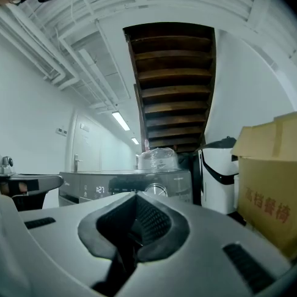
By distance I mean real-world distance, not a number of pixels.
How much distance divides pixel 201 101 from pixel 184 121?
48.8cm

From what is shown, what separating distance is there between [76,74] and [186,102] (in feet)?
6.106

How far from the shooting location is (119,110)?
2508 millimetres

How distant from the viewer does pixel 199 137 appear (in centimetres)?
199.6

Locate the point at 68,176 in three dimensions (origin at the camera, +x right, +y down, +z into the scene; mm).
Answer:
(-348, 128, 305)

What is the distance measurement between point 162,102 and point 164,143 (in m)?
0.880

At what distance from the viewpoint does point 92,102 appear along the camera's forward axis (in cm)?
187.0

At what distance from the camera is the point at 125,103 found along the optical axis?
224.2cm

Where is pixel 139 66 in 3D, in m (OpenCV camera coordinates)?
(-0.100, -1.172, 1.063)

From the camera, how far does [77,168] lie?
1.439 meters

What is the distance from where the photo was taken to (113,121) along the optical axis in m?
3.050

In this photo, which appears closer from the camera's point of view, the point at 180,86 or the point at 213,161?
the point at 213,161

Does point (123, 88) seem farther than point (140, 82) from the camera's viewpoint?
Yes

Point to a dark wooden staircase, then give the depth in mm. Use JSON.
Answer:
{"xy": [174, 78], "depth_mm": 1188}

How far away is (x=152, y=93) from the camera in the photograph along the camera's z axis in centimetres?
131.7

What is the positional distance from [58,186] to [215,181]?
1.214m

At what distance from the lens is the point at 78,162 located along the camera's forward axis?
4.834 ft
